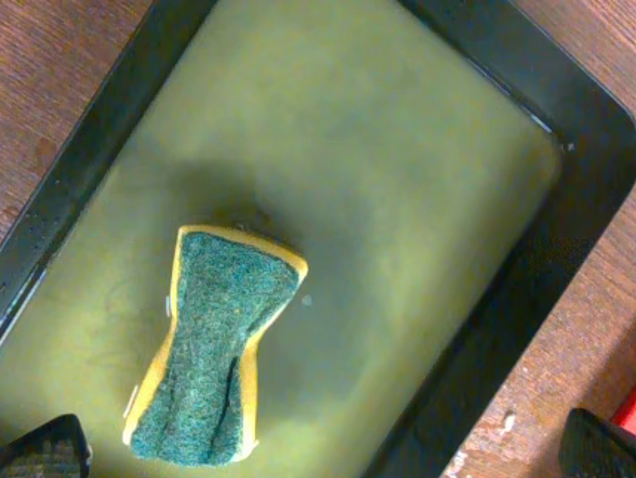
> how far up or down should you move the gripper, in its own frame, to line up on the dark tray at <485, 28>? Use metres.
up: 0.074 m
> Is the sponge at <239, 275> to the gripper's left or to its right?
left
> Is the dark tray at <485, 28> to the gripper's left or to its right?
right
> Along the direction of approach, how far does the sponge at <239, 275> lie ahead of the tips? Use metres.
roughly 0.090 m
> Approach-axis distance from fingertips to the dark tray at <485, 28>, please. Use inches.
roughly 6.0 in
